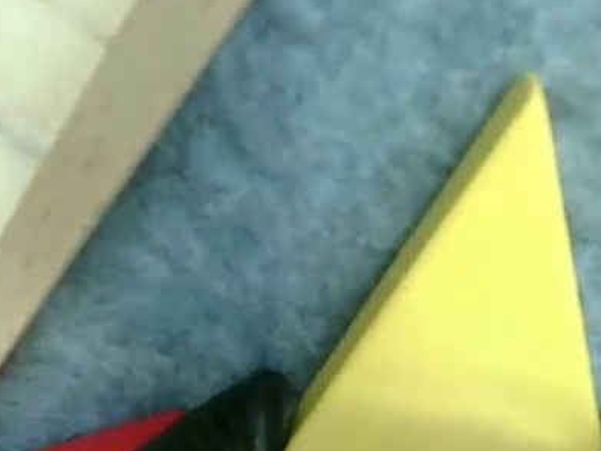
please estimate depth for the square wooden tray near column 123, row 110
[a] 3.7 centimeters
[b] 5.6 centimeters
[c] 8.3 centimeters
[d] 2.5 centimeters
c
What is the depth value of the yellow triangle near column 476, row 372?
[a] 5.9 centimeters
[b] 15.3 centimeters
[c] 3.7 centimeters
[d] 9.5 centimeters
d
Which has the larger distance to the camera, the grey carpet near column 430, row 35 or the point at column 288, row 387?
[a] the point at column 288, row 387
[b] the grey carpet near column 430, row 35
a
